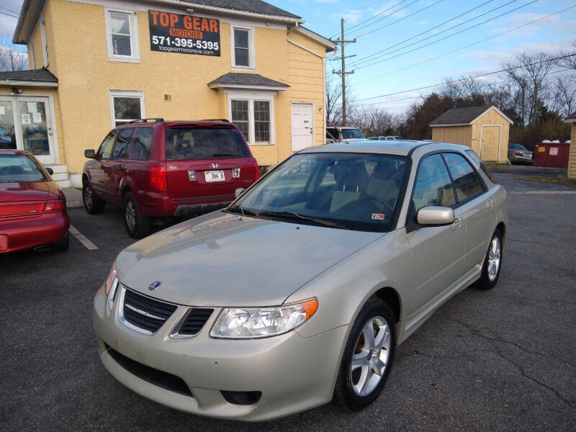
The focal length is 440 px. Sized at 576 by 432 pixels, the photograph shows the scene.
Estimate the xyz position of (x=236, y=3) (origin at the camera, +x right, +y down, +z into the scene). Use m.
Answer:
(-1.81, -7.47, 15.55)

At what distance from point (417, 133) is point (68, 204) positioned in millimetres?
40212

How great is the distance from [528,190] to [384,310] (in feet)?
44.5

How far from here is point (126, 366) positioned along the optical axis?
2486 millimetres

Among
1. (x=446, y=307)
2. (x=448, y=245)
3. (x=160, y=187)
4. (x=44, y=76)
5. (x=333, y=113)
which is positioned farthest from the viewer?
(x=333, y=113)

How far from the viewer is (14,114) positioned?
506 inches

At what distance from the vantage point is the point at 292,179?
3.95m

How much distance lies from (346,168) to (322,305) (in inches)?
64.8

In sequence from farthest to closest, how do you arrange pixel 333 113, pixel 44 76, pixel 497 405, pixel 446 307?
pixel 333 113, pixel 44 76, pixel 446 307, pixel 497 405

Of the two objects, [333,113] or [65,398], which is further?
[333,113]

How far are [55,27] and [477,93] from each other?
167 feet

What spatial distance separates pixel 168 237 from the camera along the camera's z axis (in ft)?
10.7

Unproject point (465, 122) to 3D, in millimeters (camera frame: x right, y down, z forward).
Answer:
(12044, -6376, 30062)

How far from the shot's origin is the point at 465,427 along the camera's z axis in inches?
98.4

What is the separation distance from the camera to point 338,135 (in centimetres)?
2127

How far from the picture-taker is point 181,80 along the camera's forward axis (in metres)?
14.7

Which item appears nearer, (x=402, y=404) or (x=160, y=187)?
(x=402, y=404)

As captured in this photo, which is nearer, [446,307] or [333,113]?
[446,307]

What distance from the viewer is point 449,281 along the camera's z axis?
369 centimetres

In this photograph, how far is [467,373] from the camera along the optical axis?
3084 millimetres

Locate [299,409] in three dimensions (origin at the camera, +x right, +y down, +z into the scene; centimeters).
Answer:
(6, 98, 224)

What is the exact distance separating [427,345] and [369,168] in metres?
1.47

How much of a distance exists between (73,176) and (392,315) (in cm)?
1266
